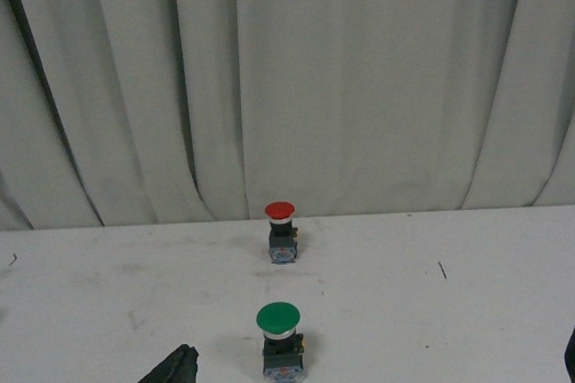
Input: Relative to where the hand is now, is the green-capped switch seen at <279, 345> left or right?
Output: Left
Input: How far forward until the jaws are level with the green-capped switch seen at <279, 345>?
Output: Approx. 231 millimetres
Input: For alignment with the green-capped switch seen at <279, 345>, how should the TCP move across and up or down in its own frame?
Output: Left 52 millimetres and down 212 millimetres
